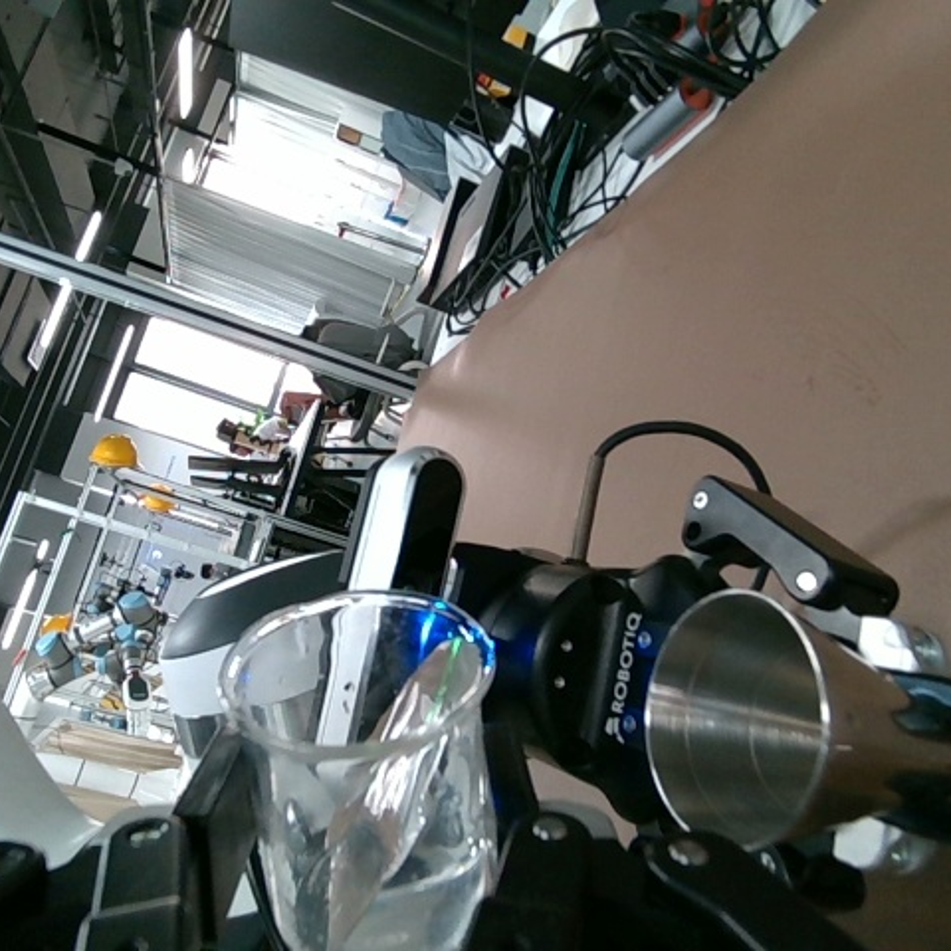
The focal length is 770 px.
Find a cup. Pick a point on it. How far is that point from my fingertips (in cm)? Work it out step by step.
Where the fingertips would meet: at (370, 757), depth ≈ 16.4 cm
Cup: at (351, 692), depth ≈ 16.7 cm
Forward = object depth - fingertip depth = 16.7 - 16.4 = 0.3 cm
Right of the fingertips ≈ -0.4 cm
Down from the fingertips ≈ -1.3 cm
Distance = √(forward² + right² + down²) = √(0.3² + (-0.4)² + (-1.3)²) = 1.4 cm
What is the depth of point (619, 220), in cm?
71.9
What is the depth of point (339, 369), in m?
1.39
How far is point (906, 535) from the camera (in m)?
0.31
